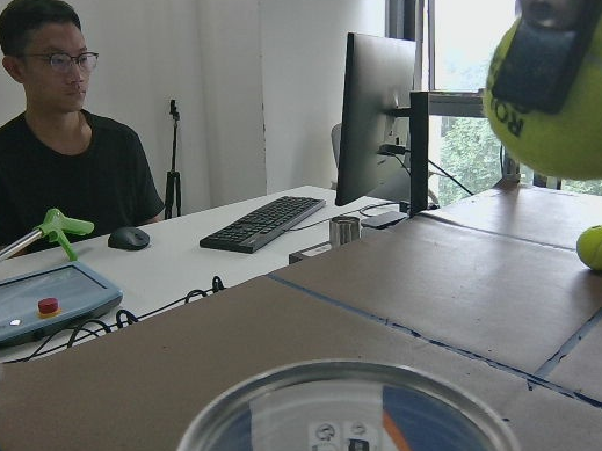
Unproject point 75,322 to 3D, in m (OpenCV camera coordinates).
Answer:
(-0.359, 0.155, 0.864)

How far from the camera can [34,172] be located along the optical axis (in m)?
1.27

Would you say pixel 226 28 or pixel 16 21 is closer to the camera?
pixel 16 21

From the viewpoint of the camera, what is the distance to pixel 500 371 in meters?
0.54

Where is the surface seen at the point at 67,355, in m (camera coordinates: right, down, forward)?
(-0.254, 0.142, 0.591)

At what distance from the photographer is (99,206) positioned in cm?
136.3

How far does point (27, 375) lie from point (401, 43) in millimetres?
1023

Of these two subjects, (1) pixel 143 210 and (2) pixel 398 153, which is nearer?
(2) pixel 398 153

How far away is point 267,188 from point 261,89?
1.411 ft

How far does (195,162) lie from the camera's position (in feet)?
8.73

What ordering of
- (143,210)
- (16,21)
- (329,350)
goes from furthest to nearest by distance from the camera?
(143,210), (16,21), (329,350)

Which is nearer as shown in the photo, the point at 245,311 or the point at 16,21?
the point at 245,311

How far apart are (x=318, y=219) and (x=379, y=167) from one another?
0.28 m

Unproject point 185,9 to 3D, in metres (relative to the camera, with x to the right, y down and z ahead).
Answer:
(-0.527, -0.980, 2.438)

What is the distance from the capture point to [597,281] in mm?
749

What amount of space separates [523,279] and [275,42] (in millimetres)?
1822

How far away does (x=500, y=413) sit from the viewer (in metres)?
0.47

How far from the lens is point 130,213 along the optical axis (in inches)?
56.89

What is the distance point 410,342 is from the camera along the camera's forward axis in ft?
1.97

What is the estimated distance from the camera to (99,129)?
1394 mm

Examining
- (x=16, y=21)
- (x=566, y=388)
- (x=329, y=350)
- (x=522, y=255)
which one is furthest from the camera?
(x=16, y=21)

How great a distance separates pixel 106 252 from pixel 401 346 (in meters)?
0.82

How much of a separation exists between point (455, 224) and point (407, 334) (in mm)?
454
